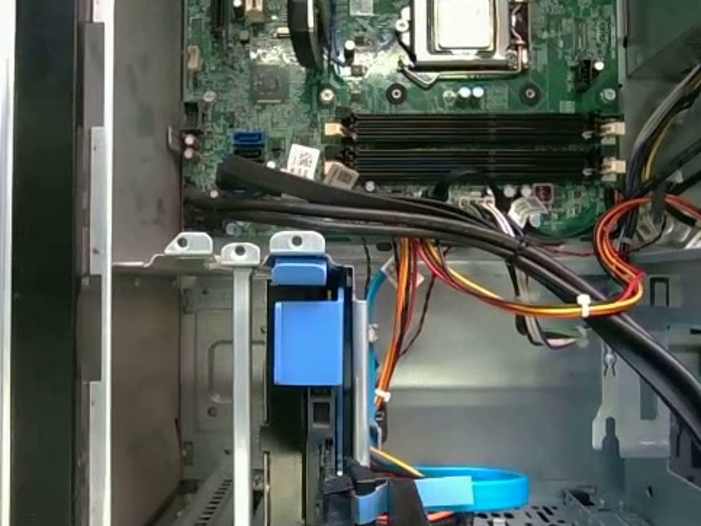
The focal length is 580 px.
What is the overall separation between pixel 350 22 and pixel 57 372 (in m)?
0.252

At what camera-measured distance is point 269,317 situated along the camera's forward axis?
0.595 feet

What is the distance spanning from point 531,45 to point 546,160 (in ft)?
0.221

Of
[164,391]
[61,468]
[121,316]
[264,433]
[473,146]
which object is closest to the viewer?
[61,468]

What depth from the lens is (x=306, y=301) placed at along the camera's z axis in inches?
7.16

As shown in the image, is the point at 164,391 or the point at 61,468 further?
the point at 164,391

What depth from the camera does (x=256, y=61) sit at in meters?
0.327

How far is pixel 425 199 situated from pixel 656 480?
7.30 inches

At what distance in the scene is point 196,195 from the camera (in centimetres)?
30.7

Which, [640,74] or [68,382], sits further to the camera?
[640,74]

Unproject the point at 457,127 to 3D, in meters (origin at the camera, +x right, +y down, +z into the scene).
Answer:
(0.059, -0.075, 0.321)

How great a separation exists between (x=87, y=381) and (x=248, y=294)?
54 mm

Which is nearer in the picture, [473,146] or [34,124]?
[34,124]

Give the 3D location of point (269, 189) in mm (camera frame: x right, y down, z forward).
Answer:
(-36, -33, 257)

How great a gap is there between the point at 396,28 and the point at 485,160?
0.295 feet

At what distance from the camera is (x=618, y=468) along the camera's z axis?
0.330 m

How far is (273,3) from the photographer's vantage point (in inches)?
12.93

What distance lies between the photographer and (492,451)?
13.15 inches

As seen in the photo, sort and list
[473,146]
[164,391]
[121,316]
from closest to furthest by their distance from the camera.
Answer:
[121,316] < [164,391] < [473,146]

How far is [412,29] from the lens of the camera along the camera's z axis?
32.5 cm

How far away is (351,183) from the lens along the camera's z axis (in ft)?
0.876

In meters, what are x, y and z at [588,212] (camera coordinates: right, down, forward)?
(0.133, -0.028, 0.325)

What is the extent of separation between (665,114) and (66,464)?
0.324 m
